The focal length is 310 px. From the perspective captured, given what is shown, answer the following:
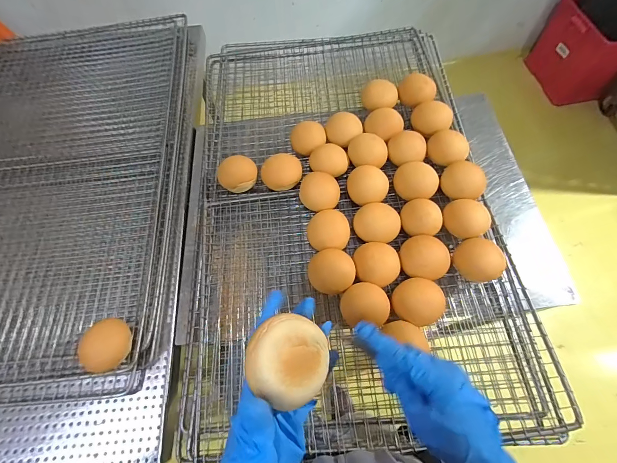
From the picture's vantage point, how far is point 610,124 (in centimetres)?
174.6

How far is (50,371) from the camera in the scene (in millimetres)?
514

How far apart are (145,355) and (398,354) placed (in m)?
0.443

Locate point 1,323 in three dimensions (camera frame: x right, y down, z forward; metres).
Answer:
(-0.547, 0.165, 0.546)

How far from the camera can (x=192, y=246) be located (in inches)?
23.62

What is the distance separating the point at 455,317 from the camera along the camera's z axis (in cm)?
50.0

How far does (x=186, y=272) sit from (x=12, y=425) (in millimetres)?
357

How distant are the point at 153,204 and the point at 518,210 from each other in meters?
0.728

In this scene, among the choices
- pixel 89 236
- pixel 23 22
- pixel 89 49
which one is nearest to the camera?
pixel 89 236

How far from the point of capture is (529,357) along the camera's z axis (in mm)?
466

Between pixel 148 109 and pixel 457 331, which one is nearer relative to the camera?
pixel 457 331

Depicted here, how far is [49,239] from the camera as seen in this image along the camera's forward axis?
23.77 inches

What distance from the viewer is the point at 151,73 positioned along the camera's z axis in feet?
2.637

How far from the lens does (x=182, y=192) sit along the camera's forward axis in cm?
65.6

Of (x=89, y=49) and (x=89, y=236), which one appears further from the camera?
(x=89, y=49)

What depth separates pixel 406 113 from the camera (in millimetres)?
720

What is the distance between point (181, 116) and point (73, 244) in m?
0.365

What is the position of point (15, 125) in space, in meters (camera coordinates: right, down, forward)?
(-0.703, -0.254, 0.733)

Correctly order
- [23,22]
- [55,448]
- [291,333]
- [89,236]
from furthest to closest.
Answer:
1. [23,22]
2. [89,236]
3. [55,448]
4. [291,333]

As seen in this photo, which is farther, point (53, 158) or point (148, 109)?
point (148, 109)

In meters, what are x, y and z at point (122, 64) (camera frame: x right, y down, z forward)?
(-0.498, -0.446, 0.819)

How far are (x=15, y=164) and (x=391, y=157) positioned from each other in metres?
0.821

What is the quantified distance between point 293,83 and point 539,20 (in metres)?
1.894
